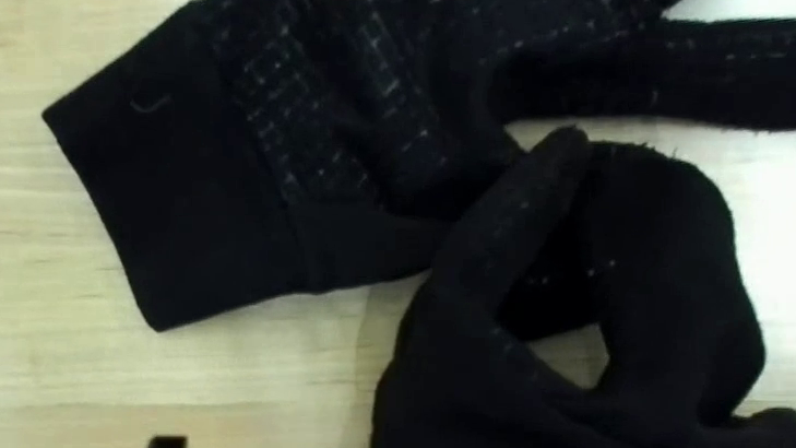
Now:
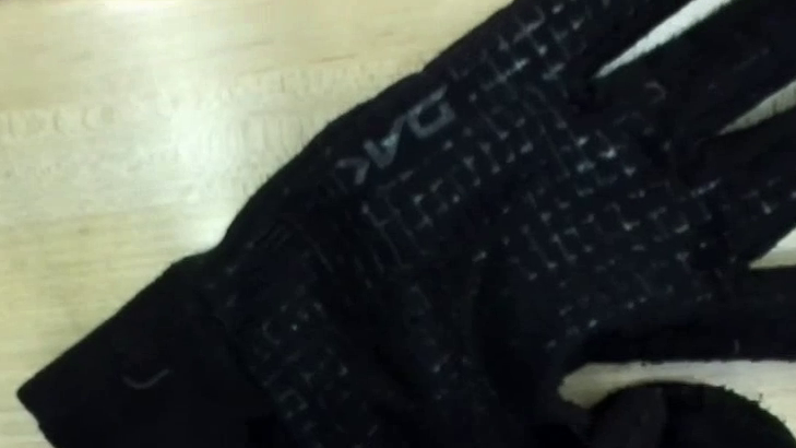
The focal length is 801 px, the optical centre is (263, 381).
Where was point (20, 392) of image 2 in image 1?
[43, 114]
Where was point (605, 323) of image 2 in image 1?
[530, 46]
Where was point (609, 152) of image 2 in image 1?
out of view
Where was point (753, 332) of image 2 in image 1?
[668, 83]
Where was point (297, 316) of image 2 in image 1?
[279, 52]
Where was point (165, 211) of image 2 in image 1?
out of view
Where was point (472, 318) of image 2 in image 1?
[423, 51]
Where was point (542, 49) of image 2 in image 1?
out of view
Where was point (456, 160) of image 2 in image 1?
out of view
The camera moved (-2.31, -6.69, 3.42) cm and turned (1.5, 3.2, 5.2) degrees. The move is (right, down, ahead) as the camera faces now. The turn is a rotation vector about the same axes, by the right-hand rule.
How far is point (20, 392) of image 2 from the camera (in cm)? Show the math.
Same point in image 1: (43, 114)
Lens distortion: small
Corrected for the turn = (43, 114) rotated by (-1.5, -3.2, -5.2) degrees = (-27, 156)
Disparity in y = 156 - 392 = -236 px
Pixels from centre = 156 - 381 = -225 px
Depth = (focal length * move down - pixels from centre * move ahead) / disparity = (801 * (-6.69) - (-225) * 3.42) / (-236) = (-5358.69 - (-769.5)) / (-236) = -4589.19 / (-236) = 19.4 cm
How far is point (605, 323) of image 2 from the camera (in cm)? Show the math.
Same point in image 1: (530, 46)
Lens distortion: small
Corrected for the turn = (530, 46) rotated by (-1.5, -3.2, -5.2) degrees = (449, 55)
Disparity in y = 55 - 323 = -268 px
Pixels from centre = 55 - 381 = -326 px
Depth = (focal length * move down - pixels from centre * move ahead) / disparity = (801 * (-6.69) - (-326) * 3.42) / (-268) = (-5358.69 - (-1114.92)) / (-268) = -4243.77 / (-268) = 15.8 cm
